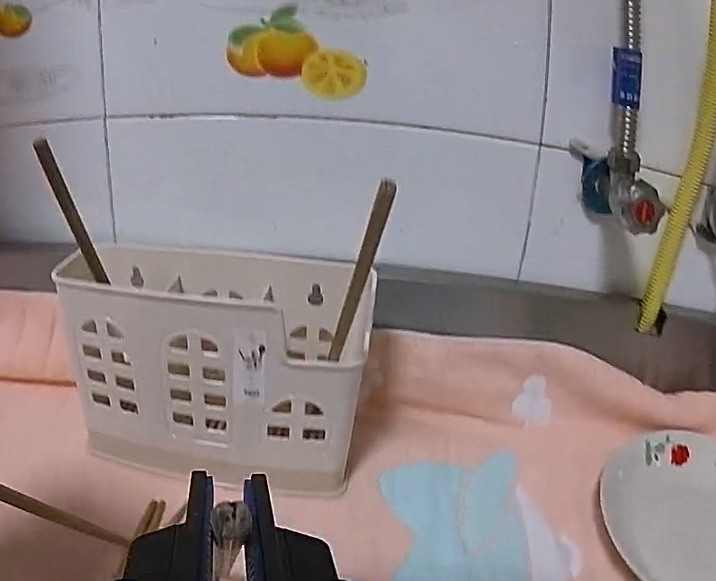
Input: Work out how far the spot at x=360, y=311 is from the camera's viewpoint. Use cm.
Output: 34.9 cm
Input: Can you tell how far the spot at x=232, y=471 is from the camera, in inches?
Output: 13.5 in
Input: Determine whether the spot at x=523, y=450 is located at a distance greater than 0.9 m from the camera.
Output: nope
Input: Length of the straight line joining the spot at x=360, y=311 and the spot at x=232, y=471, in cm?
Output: 13.4 cm
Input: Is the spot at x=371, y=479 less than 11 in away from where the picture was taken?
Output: nope
